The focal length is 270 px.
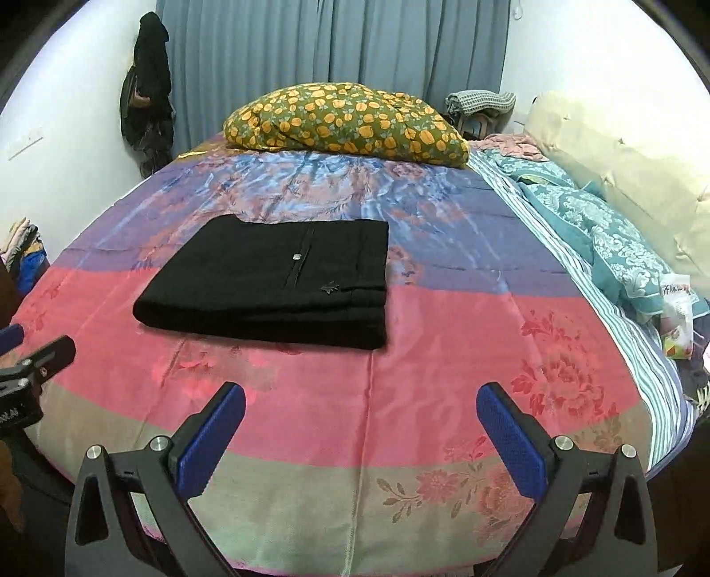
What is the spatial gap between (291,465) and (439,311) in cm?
23.3

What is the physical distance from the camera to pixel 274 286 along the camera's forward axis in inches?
10.48

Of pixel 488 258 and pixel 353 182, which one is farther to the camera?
pixel 353 182

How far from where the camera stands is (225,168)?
0.692 m

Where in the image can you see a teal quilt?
[595, 231]

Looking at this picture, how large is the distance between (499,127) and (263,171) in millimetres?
2130

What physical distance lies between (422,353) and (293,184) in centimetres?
51.3

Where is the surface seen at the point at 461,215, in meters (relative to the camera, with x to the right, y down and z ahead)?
(0.227, -0.196, 0.551)

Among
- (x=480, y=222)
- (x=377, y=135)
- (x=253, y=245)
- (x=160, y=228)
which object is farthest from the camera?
(x=377, y=135)

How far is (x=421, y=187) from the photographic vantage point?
2.155 feet

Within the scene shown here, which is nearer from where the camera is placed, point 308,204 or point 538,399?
point 538,399

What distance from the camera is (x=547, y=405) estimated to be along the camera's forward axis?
0.718ft

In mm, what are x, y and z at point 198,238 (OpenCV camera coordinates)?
(-239, -99, 350)

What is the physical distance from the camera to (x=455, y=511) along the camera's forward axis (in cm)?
15.1

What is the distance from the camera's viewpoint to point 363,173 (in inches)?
27.22

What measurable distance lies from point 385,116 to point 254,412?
0.947 m

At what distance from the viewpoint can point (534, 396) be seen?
0.749 feet

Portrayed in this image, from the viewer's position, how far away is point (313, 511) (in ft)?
0.484
